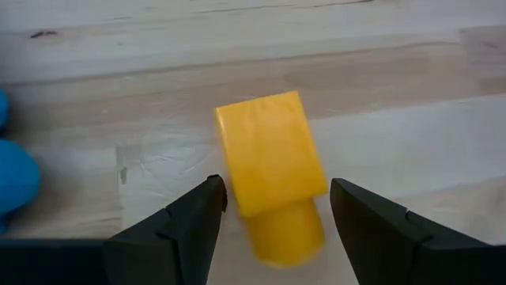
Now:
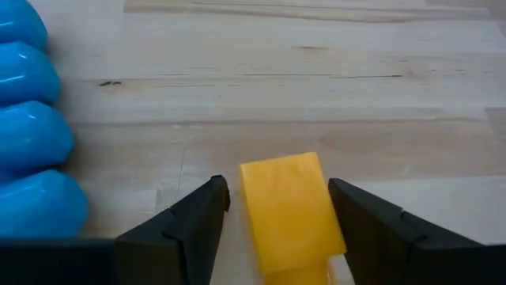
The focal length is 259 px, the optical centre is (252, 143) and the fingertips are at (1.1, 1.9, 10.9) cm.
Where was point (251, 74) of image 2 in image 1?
[205, 11]
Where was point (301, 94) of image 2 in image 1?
[263, 29]
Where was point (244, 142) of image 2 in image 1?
[207, 87]
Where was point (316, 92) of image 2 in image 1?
[279, 25]
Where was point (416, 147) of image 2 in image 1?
[385, 77]
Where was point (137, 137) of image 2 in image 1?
[86, 92]
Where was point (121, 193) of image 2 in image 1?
[75, 154]
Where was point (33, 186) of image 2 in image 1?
out of view
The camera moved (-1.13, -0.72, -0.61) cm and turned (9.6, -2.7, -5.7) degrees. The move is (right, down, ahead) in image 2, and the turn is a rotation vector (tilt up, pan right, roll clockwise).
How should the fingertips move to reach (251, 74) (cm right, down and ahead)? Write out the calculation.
Match in image 1: (205, 11)
Lens distortion: small
Corrected for the turn = (205, 11) rotated by (-9.6, 2.7, 5.7) degrees = (231, 59)
Parallax in x = 231 − 251 = -20 px
Pixels from centre = 231 − 252 = -21 px
Depth = (focal length × move right − pixels from centre × move ahead) / parallax = (259 × (-1.13) − (-21) × (-0.61)) / (-20) = (-292.67 − 12.81) / (-20) = -305.48 / (-20) = 15.3 cm
Right of the camera = (x − centre x) × depth / focal length = (251 − 252) × 15.3 / 259 = -0.1 cm
Down from the camera = (y − centre y) × depth / focal length = (74 − 143) × 15.3 / 259 = -4.1 cm
From the fingertips = (right, down, depth) − fingertips = (-0.1, -4.1, 15.3) − (1.1, 1.9, 10.9) = (-1.2, -6.0, 4.4) cm
Is that point where the fingertips would close? no
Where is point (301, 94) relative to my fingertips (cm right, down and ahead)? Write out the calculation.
Match in image 1: (263, 29)
Lens distortion: small
Corrected for the turn = (263, 29) rotated by (-9.6, 2.7, 5.7) degrees = (283, 79)
Parallax in x = 283 − 301 = -18 px
Pixels from centre = 283 − 252 = 31 px
Depth = (focal length × move right − pixels from centre × move ahead) / parallax = (259 × (-1.13) − 31 × (-0.61)) / (-18) = (-292.67 − (-18.91)) / (-18) = -273.76 / (-18) = 15.2 cm
Right of the camera = (x − centre x) × depth / focal length = (301 − 252) × 15.2 / 259 = 2.9 cm
Down from the camera = (y − centre y) × depth / focal length = (94 − 143) × 15.2 / 259 = -2.9 cm
From the fingertips = (right, down, depth) − fingertips = (2.9, -2.9, 15.2) − (1.1, 1.9, 10.9) = (1.8, -4.8, 4.3) cm
Is that point where the fingertips would close? no
